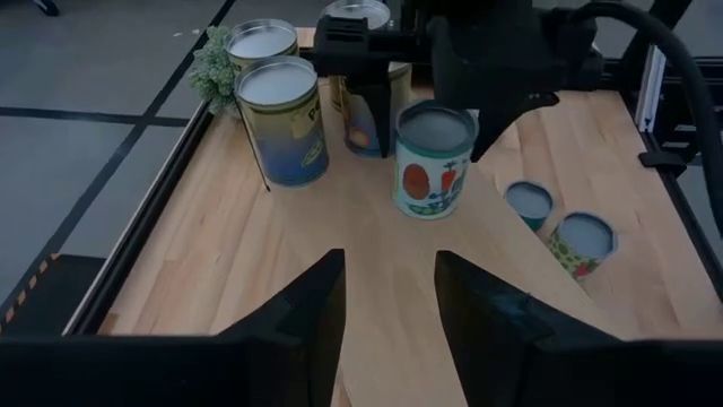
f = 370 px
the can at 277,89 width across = 0.06 m.
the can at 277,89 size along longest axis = 0.12 m.
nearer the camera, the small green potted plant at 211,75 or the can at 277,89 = The can.
